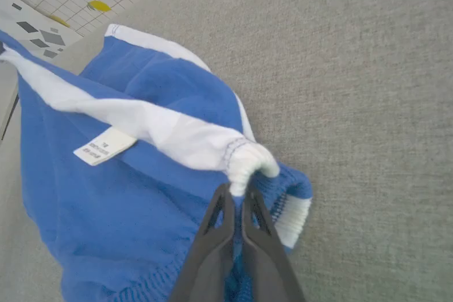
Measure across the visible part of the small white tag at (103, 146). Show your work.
Real span ~ 2.7 cm
Endpoints: (84, 160), (124, 133)
Span in the image = sqrt((124 - 84)**2 + (160 - 133)**2) = 48 px
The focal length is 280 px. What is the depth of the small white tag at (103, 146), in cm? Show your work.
Distance = focal length * real span / span in the image = 280 * 2.7 / 48 = 15.8 cm
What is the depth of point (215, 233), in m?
0.081
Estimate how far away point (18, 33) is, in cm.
117.7
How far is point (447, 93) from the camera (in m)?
0.103
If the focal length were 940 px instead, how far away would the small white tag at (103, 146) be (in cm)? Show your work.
Distance = focal length * real span / span in the image = 940 * 2.7 / 48 = 52.9 cm
